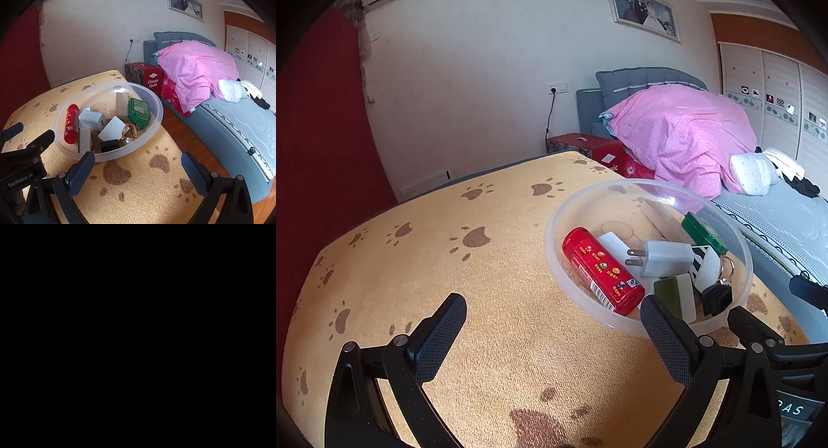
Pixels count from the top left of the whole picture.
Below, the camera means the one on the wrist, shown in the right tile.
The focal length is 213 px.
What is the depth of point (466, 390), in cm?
12.3
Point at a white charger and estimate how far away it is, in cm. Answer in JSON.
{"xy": [666, 258], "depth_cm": 15.4}
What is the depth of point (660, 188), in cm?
27.3
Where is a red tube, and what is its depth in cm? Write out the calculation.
Pixel: (600, 271)
Edge pixels: (589, 284), (615, 258)
Apparent span = sqrt((615 - 589)**2 + (284 - 258)**2) = 37 px
Real span ~ 3.1 cm
Depth = focal length * real span / apparent span = 213 * 3.1 / 37 = 17.8 cm
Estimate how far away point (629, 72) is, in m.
1.27
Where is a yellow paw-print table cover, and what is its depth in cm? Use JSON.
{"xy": [449, 262], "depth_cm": 23.8}
